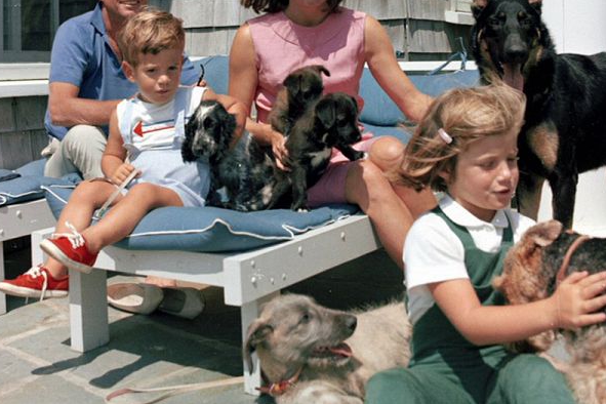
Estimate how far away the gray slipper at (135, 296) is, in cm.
402.3
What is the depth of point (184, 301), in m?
3.986
